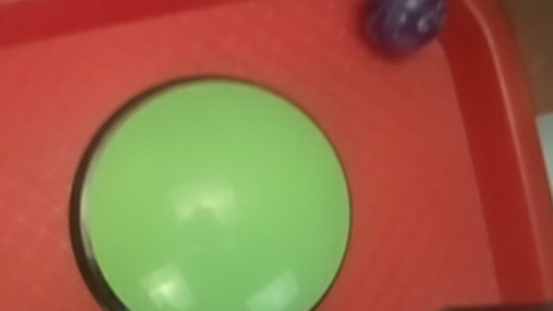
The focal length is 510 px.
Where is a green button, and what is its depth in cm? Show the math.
Position in the image: (213, 214)
Opposite edges: (80, 217), (352, 217)
Apparent size = 352 - 80 = 272 px
Real size ≈ 7.1 cm
Distance = focal length × real size / apparent size = 510 × 7.1 / 272 = 13.3 cm
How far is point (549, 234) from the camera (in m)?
0.16
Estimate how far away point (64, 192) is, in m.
0.15
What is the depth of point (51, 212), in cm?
15.3
